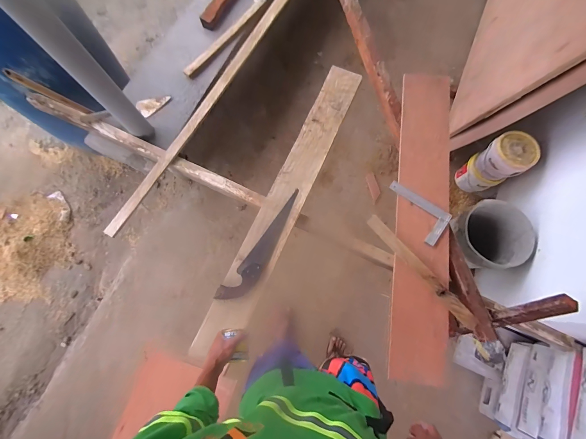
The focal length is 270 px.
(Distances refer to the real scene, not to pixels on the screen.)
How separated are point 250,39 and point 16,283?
68.65 inches

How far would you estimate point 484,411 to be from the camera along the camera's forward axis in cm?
129.8

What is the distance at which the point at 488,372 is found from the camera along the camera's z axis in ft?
4.384

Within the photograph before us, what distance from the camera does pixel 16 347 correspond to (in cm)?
132.9

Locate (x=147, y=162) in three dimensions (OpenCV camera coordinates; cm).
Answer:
(-63.6, -24.8, 116.9)

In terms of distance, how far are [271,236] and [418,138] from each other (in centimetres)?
73.4

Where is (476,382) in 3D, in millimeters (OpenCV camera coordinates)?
(963, 854, 1405)

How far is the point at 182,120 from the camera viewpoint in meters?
1.236

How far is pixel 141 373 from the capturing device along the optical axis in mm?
1441

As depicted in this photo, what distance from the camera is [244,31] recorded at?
53.28 inches

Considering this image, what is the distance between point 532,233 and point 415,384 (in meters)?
0.820

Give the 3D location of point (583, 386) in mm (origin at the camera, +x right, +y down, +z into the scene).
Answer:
(983, 563, 905)

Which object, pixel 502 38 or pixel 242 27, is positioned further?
pixel 502 38

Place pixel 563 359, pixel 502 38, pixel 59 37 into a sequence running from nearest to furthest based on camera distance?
pixel 59 37 → pixel 563 359 → pixel 502 38

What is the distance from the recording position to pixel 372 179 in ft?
5.377

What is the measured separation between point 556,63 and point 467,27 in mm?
1111

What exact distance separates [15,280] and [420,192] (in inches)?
81.41

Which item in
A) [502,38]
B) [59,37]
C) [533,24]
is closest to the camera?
[59,37]

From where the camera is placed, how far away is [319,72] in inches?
71.43

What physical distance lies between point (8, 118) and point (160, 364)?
1.869 metres

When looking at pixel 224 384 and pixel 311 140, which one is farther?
pixel 311 140

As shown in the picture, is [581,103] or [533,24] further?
[533,24]

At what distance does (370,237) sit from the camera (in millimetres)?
1474
